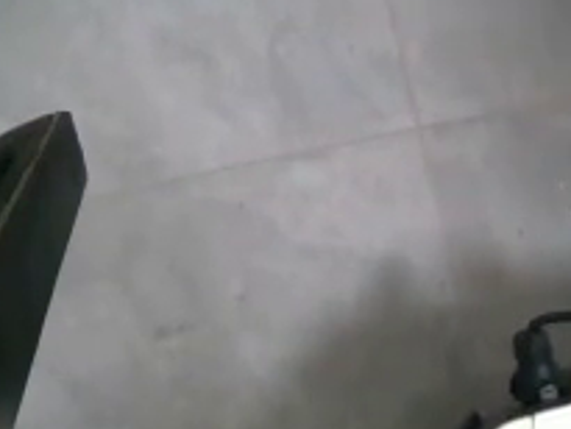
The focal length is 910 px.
Q1. Estimate depth: the point at [394, 366]. [inches]
A1. ~31.2 inches

Q2. Looking at this photo, what's the depth of the point at [569, 45]? [inches]
A2. ~32.7 inches

Q3. What distance is the point at [491, 313] from the camera at? [inches]
A3. ~31.3 inches

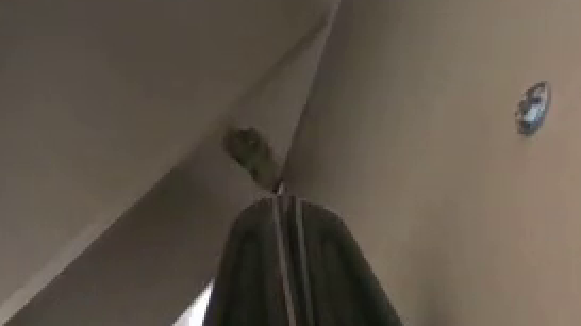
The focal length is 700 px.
Q4. Estimate depth: the point at [73, 310]. [inches]
A4. ~23.9 inches

Q5. Looking at this photo, what's the depth of the point at [286, 107]? [inches]
A5. ~21.4 inches

Q6. What distance is the point at [39, 250] from the camera at? [inches]
A6. ~13.5 inches

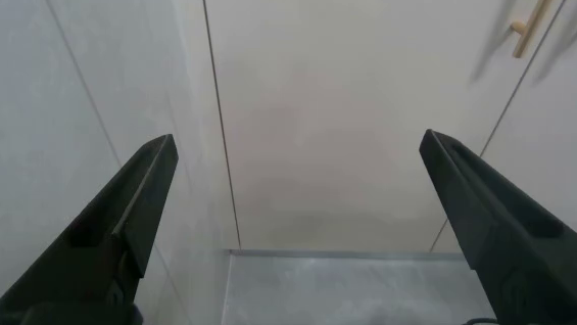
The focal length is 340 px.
Q7. Estimate depth: the point at [223, 320]. [inches]
A7. ~27.5 inches

Q8. Looking at this photo, what's the depth of the point at [566, 11]? [inches]
A8. ~14.3 inches

Q9. What distance is the point at [401, 152] from the camera at? [inches]
A9. ~19.9 inches

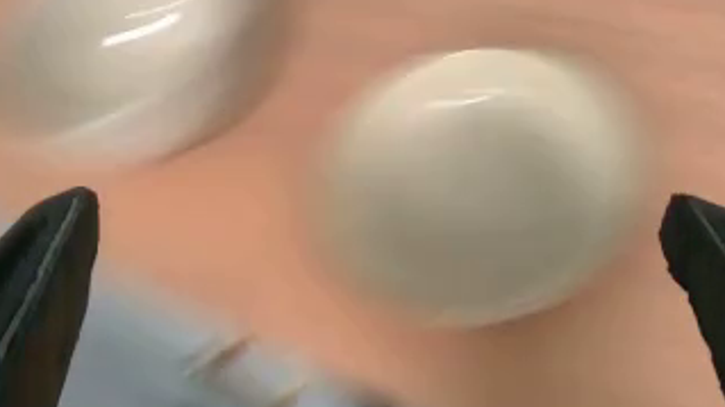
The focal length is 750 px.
Q10. Estimate depth: the point at [353, 123]. [inches]
A10. ~14.1 inches

Q11. Looking at this photo, what's the depth of the point at [107, 103]? [inches]
A11. ~16.5 inches

Q12. What distance is the point at [389, 330] from the camera at? [inches]
A12. ~11.4 inches

